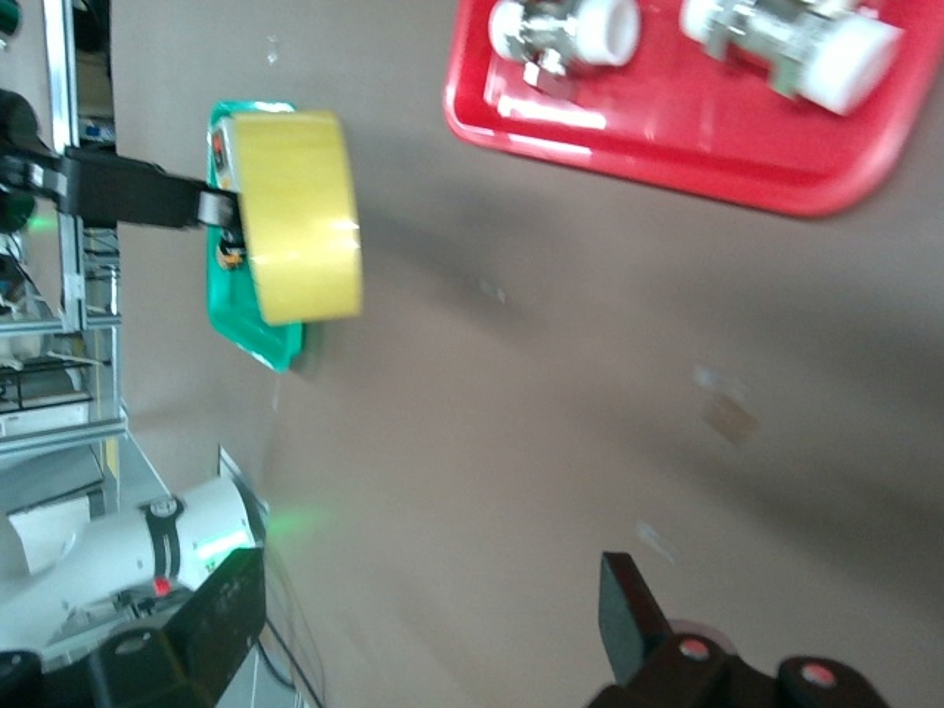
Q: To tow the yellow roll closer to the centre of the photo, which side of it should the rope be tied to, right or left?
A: right
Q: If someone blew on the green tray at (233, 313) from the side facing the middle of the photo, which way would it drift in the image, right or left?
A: left
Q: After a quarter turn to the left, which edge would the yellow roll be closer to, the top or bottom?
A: bottom
